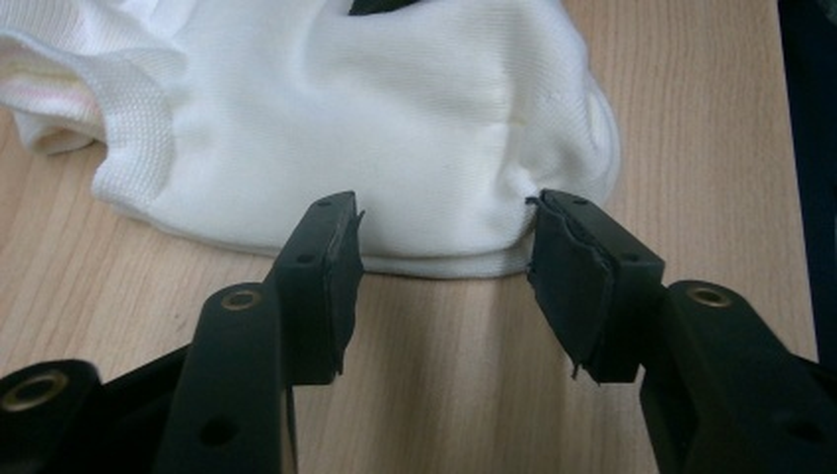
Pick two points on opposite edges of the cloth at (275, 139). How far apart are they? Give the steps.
True size ≈ 16.8 cm
Edge pixels: (22, 139), (616, 139)
Size in pixels = 616 - 22 = 594 px
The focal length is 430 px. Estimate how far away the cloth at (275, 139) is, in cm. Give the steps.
Depth = focal length * true size / size in pixels = 430 * 16.8 / 594 = 12.2 cm
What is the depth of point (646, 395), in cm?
7.3
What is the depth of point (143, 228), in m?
0.117
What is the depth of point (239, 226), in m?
0.109
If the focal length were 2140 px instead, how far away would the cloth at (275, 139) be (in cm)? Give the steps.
Depth = focal length * true size / size in pixels = 2140 * 16.8 / 594 = 60.5 cm
